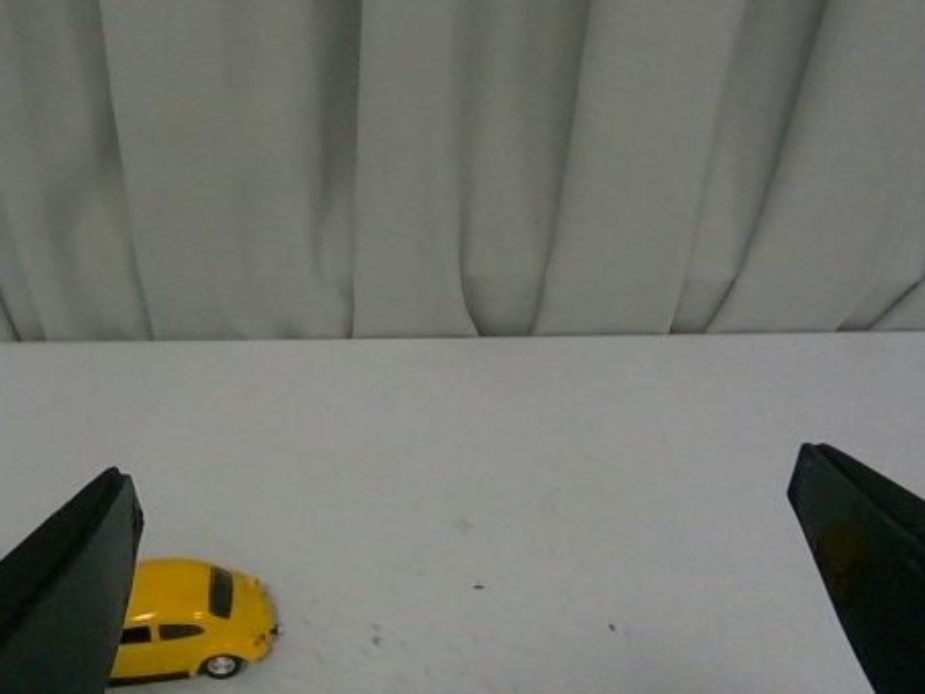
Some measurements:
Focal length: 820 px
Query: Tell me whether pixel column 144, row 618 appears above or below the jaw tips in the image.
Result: In the image, pixel column 144, row 618 is below the jaw tips.
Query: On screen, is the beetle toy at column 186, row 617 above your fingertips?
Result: No.
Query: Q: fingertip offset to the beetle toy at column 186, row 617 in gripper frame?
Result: Reaching the beetle toy at column 186, row 617 means the fingers travel 0.084 metres to the left, 0.224 metres down and 0.154 metres forward.
